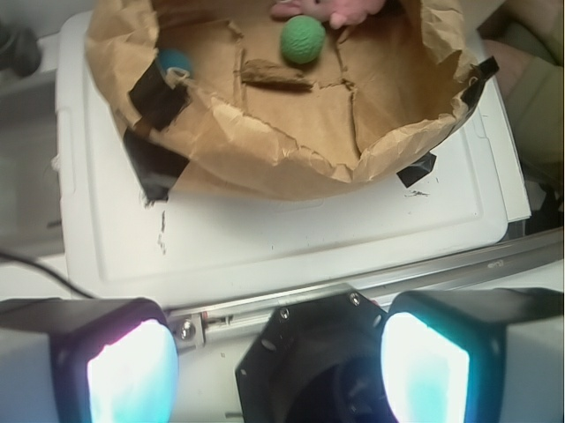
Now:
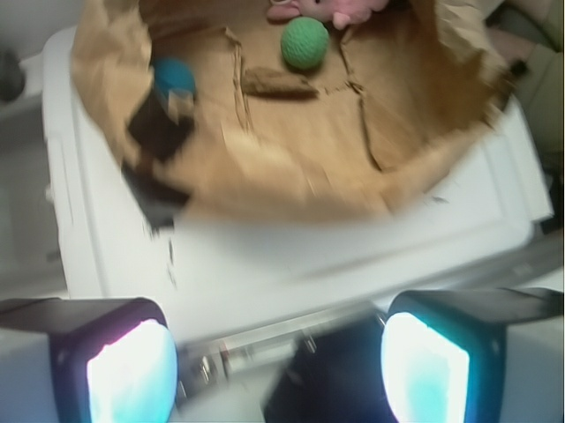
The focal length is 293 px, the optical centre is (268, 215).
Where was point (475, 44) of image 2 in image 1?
[453, 45]
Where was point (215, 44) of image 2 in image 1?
[220, 35]
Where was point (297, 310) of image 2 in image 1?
[277, 286]
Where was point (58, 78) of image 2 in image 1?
[72, 57]
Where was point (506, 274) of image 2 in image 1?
[480, 269]
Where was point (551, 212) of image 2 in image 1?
[529, 215]
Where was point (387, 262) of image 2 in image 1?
[365, 248]
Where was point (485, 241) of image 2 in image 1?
[461, 236]
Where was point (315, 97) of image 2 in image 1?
[309, 91]
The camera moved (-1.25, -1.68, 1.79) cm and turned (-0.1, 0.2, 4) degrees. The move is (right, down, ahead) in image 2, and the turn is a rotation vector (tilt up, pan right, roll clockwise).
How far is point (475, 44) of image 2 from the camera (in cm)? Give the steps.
Match in image 1: (453, 45)
Lens distortion: too large to triangulate
Depth ≈ 16.1 cm
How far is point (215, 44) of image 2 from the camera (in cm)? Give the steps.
Match in image 1: (220, 35)
Lens distortion: too large to triangulate
Depth ≈ 24.5 cm
